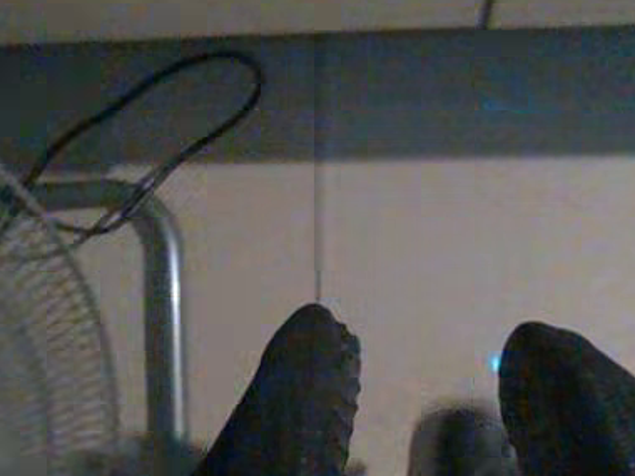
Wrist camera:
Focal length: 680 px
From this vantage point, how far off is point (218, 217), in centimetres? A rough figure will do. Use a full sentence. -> Point (218, 217) appears at a camera distance of 62 cm.
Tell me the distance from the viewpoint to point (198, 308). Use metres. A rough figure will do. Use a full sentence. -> Point (198, 308) lies at roughly 0.60 m from the camera.
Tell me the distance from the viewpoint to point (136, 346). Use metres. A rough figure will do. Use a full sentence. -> From the lens, point (136, 346) is about 0.58 m away.
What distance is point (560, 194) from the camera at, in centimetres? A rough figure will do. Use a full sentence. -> The camera is separated from point (560, 194) by 59 cm.
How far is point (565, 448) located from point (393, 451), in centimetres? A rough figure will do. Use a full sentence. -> As the crow flies, point (565, 448) to point (393, 451) is 54 cm.
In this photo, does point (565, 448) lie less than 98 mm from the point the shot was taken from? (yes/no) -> Yes.
